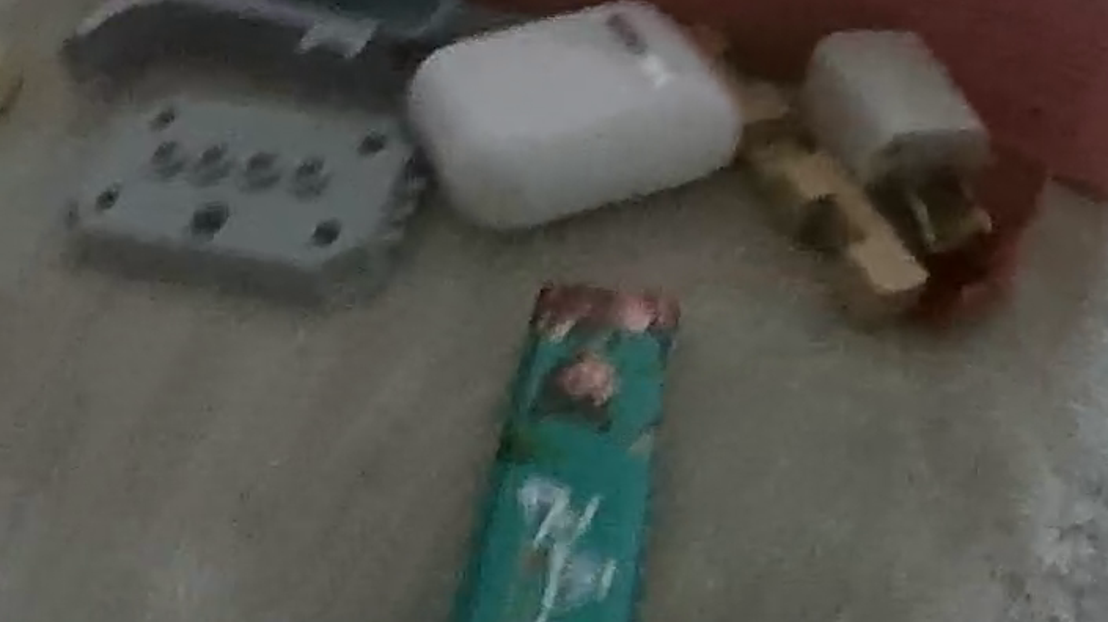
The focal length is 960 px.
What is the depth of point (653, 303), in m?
0.146
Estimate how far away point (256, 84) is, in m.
0.192
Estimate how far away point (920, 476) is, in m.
0.140
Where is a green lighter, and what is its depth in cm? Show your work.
Location: (566, 564)
Edges: (473, 528), (645, 567)
Apparent size = √((645 - 473)² + (567 - 528)²) = 176 px
Real size ≈ 2.3 cm
Depth = focal length · real size / apparent size = 960 · 2.3 / 176 = 12.5 cm
